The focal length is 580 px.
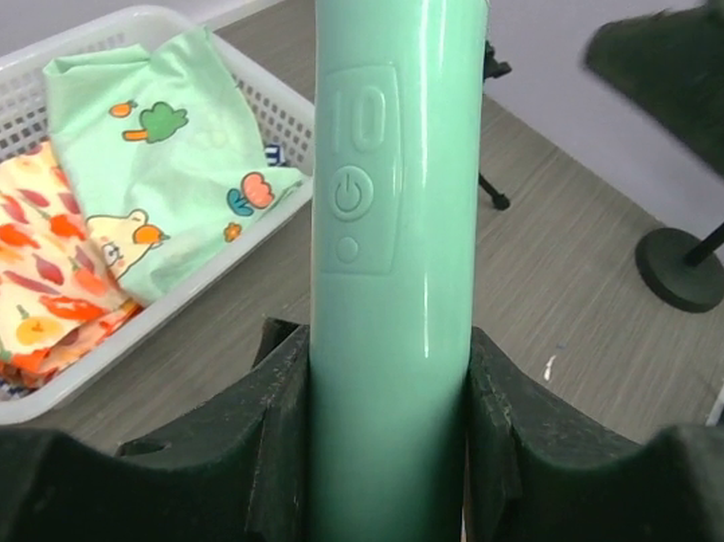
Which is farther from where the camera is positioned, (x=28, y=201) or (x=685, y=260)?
(x=685, y=260)

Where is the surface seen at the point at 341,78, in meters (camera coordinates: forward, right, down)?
(0.105, -0.003, -0.035)

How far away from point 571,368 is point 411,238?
0.501 meters

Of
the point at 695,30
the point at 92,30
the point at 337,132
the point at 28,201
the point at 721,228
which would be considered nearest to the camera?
the point at 337,132

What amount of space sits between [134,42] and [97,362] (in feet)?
1.107

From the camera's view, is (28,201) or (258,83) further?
(258,83)

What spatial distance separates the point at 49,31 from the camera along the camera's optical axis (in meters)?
0.595

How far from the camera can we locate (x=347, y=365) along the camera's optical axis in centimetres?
10.6

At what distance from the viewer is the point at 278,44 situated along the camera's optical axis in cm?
72.4

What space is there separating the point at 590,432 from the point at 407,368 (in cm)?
3.5

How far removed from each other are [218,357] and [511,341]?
0.272 m

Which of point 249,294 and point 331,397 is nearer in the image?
point 331,397

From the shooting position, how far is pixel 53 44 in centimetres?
50.5

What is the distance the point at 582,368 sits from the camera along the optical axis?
555 millimetres

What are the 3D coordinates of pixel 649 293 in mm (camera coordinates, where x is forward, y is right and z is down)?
(625, 319, 25)

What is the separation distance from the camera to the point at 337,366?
10.8 centimetres

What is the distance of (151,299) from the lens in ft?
1.462

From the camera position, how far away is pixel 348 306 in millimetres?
106

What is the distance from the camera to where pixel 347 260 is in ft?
0.346

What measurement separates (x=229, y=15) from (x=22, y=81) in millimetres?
322

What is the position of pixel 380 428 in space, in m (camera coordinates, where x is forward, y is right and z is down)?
(0.105, 0.004, 0.028)

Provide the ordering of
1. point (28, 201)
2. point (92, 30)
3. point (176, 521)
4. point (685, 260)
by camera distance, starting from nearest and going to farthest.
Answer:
1. point (176, 521)
2. point (28, 201)
3. point (92, 30)
4. point (685, 260)

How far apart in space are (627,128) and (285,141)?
423 millimetres
